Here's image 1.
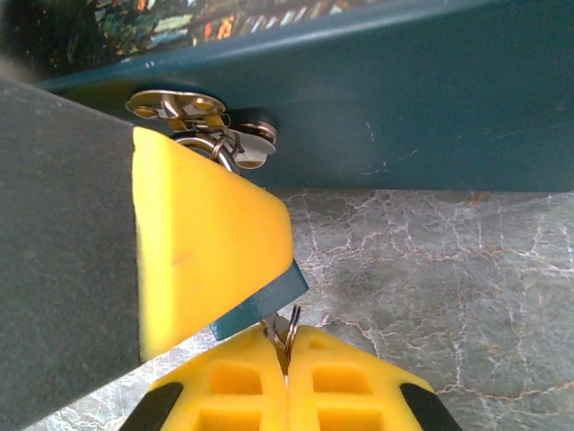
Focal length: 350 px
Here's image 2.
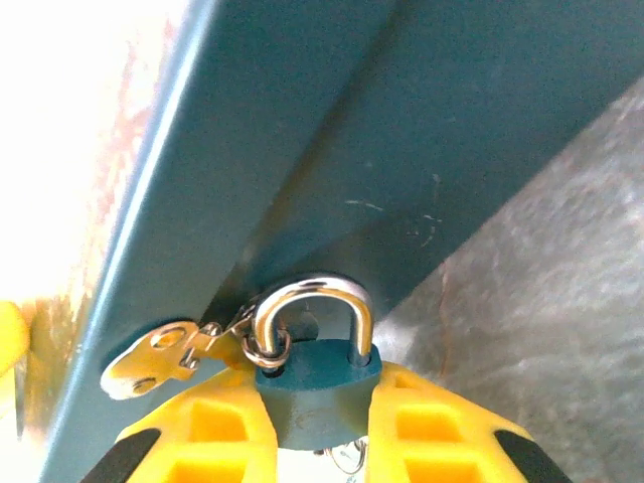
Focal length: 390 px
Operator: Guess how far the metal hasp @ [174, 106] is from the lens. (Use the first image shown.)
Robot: The camera is 3.0 inches from the metal hasp @ [174, 106].
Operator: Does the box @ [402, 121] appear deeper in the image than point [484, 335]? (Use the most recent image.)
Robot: No
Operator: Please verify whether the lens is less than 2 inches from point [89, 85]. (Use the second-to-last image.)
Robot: No
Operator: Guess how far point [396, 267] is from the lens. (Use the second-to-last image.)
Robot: It's 4.6 inches away.
